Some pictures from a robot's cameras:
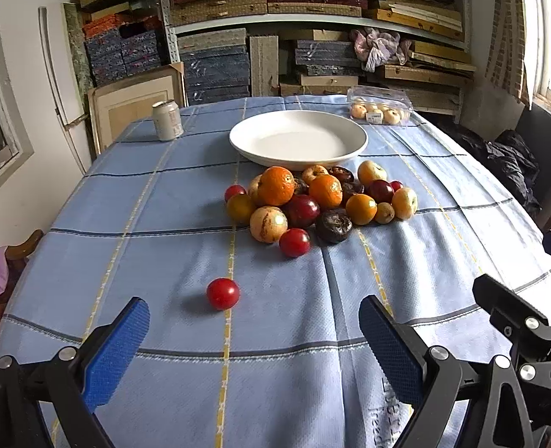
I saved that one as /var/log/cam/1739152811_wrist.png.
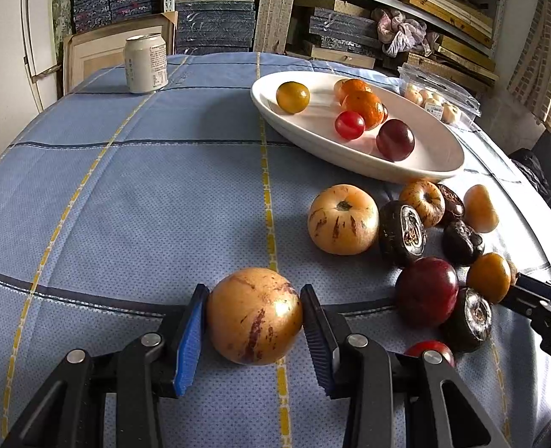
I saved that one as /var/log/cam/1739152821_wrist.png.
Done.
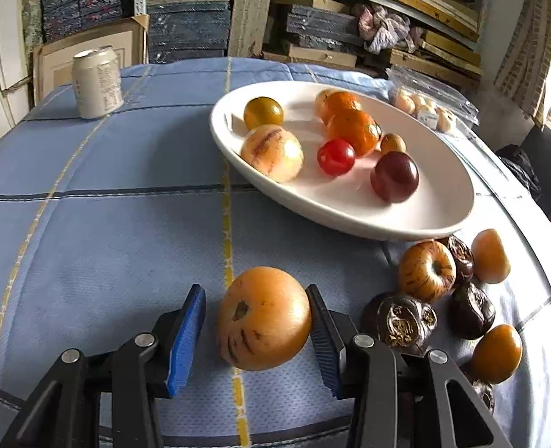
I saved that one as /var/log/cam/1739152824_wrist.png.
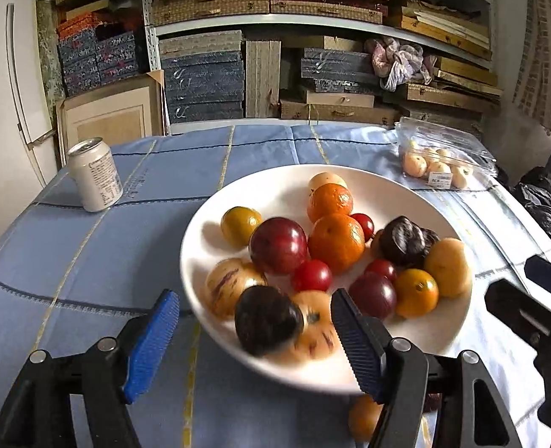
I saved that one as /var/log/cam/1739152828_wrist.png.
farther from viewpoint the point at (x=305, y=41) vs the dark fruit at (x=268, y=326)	point at (x=305, y=41)
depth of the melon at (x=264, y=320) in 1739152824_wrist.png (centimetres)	9
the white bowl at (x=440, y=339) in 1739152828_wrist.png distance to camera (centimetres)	14
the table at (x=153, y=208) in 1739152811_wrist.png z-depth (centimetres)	36
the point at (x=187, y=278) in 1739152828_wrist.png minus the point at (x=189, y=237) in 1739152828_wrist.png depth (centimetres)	-3
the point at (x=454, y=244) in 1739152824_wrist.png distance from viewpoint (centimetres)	16
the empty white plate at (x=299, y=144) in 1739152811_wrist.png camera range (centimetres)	48
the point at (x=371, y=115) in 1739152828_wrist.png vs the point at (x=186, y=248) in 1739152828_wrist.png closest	point at (x=186, y=248) in 1739152828_wrist.png
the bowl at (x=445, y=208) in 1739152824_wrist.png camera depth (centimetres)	19
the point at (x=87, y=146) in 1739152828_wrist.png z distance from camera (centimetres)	26
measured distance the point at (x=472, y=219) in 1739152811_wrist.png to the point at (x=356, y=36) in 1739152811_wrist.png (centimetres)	142
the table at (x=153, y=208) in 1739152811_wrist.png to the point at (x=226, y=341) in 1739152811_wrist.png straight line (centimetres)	24
